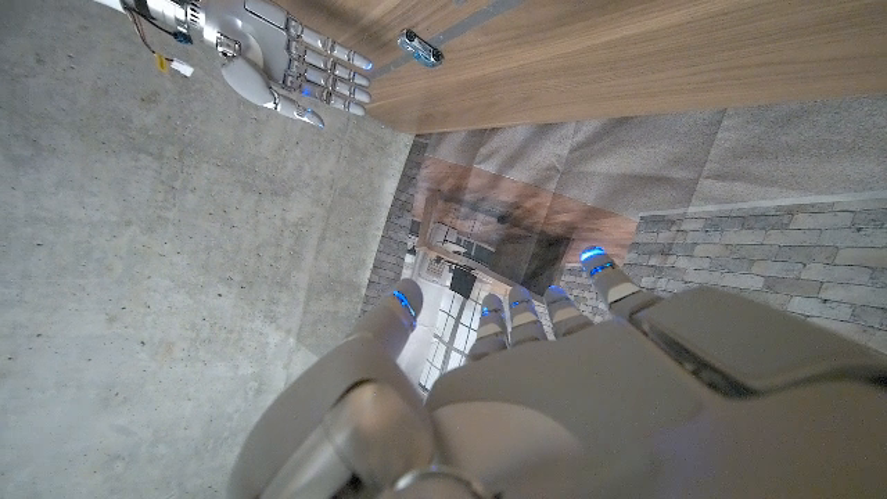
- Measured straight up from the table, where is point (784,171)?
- It's 6.0 cm up.
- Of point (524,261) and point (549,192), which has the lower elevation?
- Point (549,192) is lower.
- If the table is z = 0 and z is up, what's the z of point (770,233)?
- Its height is 12.9 cm.
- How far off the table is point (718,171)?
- It's 6.4 cm up.
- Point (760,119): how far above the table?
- It's 0.0 cm up.
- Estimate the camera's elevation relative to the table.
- It's 24.4 cm up.
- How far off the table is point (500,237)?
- It's 21.9 cm up.
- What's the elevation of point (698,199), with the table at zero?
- It's 10.0 cm up.
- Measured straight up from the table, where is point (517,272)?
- It's 27.2 cm up.
